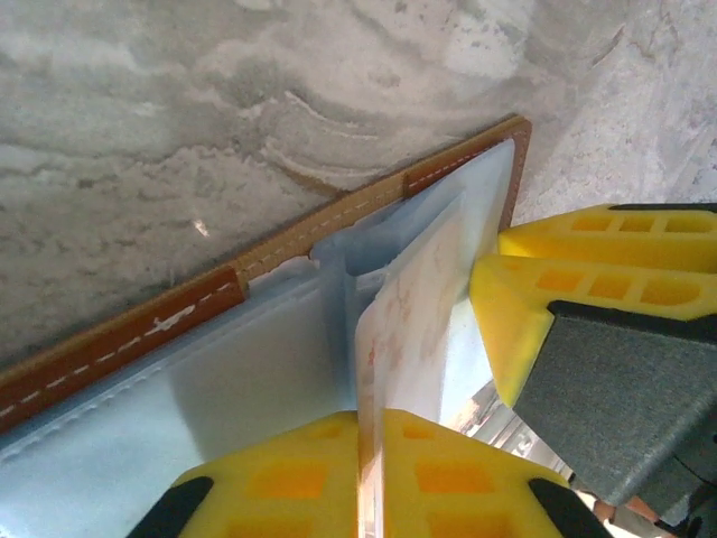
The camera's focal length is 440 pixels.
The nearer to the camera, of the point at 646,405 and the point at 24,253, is the point at 24,253.
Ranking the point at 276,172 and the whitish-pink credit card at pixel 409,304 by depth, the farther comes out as the whitish-pink credit card at pixel 409,304.
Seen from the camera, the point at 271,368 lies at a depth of 8.2 centimetres.
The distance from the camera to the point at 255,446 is 7.2 centimetres.
